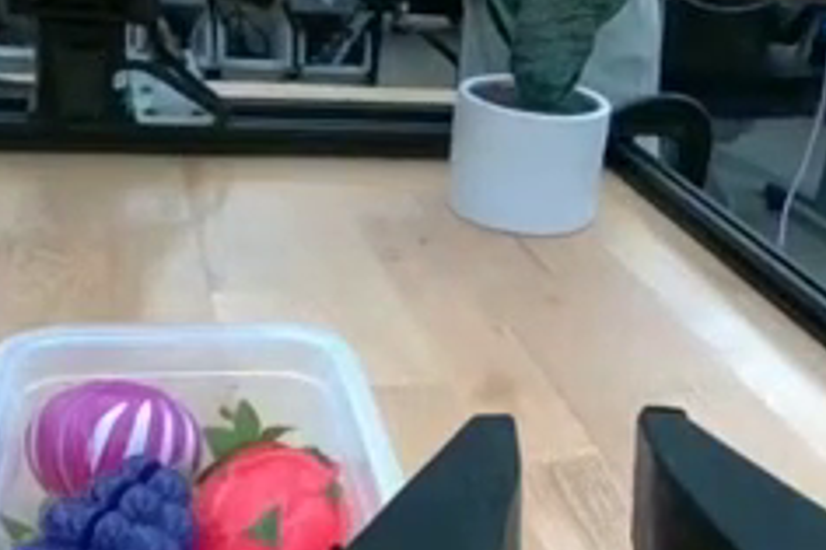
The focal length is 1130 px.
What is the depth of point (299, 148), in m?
0.771
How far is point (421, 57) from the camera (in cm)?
420.7
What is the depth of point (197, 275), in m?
0.573
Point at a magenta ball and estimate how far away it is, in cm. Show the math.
Location: (103, 422)
Edges: (29, 449), (190, 416)
Apparent size = √((190 − 29)² + (449 − 416)²) = 164 px
Real size ≈ 5.0 cm
Depth = focal length × real size ÷ apparent size = 1130 × 5.0 ÷ 164 = 34.5 cm
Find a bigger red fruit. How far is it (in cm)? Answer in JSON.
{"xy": [267, 502], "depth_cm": 32.2}
